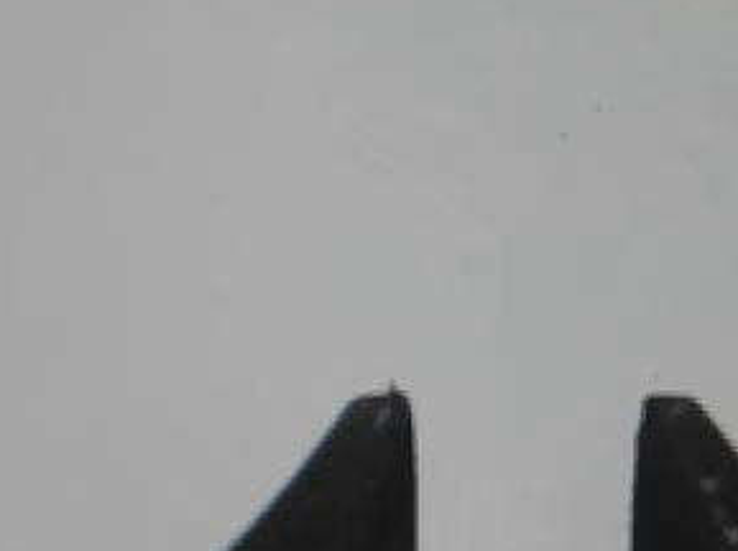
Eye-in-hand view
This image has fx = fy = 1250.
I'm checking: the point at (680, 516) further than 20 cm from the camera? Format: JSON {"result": false}
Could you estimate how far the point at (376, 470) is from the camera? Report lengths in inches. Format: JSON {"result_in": 4.0}
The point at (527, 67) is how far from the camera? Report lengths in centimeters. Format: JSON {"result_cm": 43.2}
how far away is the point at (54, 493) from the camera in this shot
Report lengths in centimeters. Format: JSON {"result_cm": 35.9}
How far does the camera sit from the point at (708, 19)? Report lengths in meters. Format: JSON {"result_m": 0.438}
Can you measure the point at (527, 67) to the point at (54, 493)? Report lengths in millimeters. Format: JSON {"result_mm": 204}
